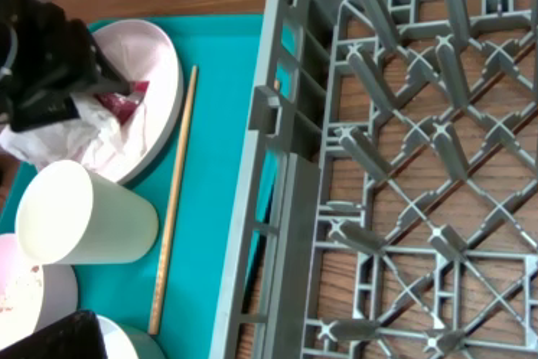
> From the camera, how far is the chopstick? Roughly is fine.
17 inches
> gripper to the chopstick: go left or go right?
left
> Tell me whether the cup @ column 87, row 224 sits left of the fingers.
yes
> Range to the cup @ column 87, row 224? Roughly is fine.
13 inches
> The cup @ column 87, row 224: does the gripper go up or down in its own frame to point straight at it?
down
